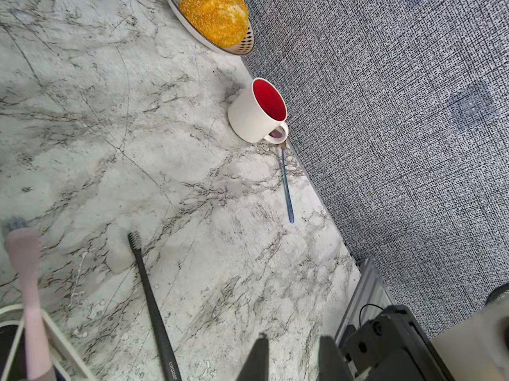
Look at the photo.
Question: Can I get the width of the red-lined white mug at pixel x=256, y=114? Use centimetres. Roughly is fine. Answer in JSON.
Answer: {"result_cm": 11}

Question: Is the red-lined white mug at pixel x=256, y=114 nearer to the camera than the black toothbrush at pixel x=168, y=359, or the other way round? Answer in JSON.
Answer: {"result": "black toothbrush"}

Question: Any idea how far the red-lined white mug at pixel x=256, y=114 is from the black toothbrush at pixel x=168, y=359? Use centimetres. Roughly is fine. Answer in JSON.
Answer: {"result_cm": 35}

